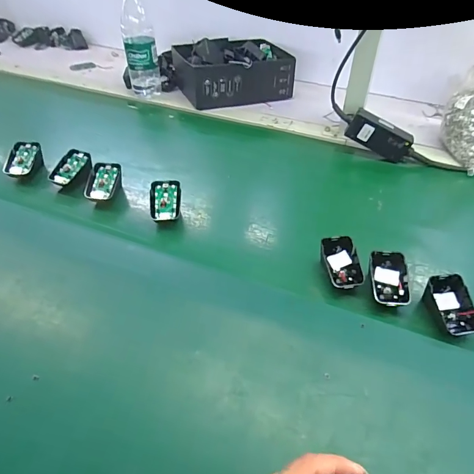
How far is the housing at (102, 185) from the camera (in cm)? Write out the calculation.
Edge pixels: (102, 162), (102, 203)
Physical span: about 6.4 cm
Span in the image = 203 - 162 = 41 px
Focal length: about 380 px
Distance = focal length * physical span / span in the image = 380 * 6.4 / 41 = 59.3 cm
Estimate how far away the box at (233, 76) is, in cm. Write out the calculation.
Edge pixels: (175, 76), (295, 63)
Physical span: about 28.5 cm
Span in the image = sqrt((295 - 175)^2 + (76 - 63)^2) = 121 px
Distance = focal length * physical span / span in the image = 380 * 28.5 / 121 = 89.5 cm
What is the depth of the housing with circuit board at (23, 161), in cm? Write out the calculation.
Edge pixels: (4, 163), (43, 163)
Physical span: about 6.5 cm
Span in the image = 43 - 4 = 39 px
Distance = focal length * physical span / span in the image = 380 * 6.5 / 39 = 63.3 cm
